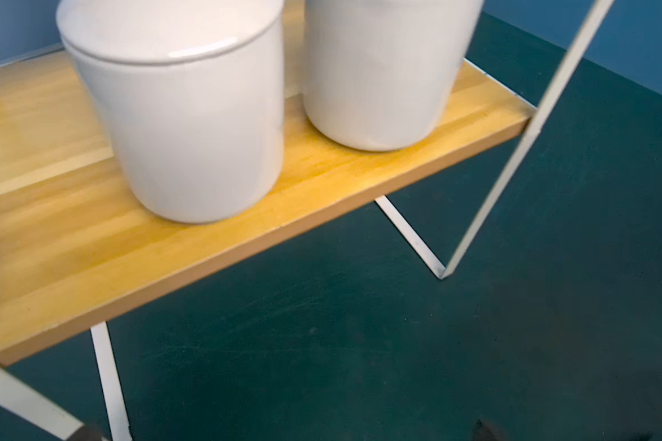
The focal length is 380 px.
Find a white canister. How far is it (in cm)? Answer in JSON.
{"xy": [169, 11], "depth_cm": 10.8}
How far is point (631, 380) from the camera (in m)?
0.271
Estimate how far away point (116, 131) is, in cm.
12.9
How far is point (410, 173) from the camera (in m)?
0.175
